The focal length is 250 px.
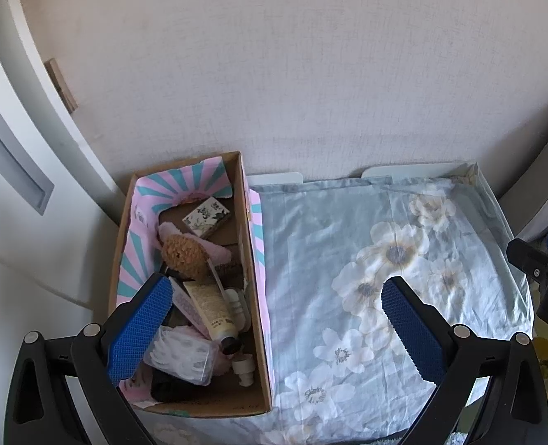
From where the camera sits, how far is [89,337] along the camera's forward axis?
0.064 m

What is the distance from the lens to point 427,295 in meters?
0.344

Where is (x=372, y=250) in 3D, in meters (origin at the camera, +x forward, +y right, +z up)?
(0.395, 0.163, -0.047)

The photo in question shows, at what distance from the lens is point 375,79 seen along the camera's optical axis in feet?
0.953

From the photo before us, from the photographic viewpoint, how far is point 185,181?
379 millimetres

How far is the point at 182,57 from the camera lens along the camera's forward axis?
23.9 cm

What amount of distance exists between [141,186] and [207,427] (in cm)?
37.4

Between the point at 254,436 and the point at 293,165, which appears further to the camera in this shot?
the point at 293,165

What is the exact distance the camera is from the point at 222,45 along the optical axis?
23.6 centimetres

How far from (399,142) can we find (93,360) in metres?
0.473

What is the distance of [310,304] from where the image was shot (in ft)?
1.170

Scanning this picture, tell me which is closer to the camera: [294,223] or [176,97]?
[176,97]

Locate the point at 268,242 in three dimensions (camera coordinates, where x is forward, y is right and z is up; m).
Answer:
(0.408, -0.010, -0.032)

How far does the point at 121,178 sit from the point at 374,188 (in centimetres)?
46.6

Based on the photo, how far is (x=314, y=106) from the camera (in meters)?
0.329

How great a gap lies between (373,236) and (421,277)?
111mm

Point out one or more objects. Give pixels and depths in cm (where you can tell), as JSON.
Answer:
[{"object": "white cabinet door", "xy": [2, 151]}, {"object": "cream tube", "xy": [212, 309], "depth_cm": 28.9}, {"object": "cardboard box", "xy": [250, 278]}, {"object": "small white cap", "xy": [244, 368], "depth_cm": 27.3}, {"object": "cloth-covered table", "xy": [381, 266], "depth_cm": 38.2}, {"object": "clear plastic case", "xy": [179, 357]}]

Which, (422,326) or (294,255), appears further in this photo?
(294,255)
